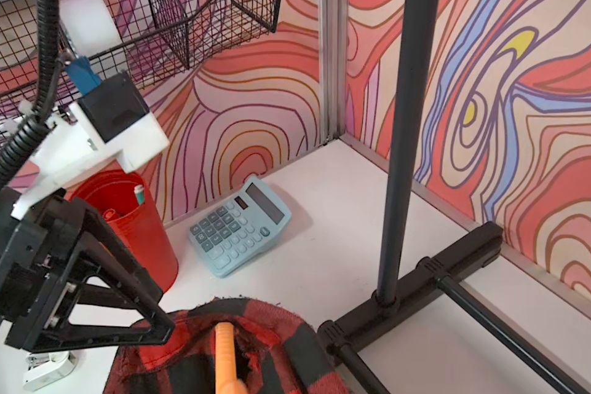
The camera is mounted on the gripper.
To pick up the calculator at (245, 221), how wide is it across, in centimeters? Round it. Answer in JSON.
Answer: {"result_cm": 15}
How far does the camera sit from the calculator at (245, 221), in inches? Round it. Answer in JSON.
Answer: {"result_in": 26}
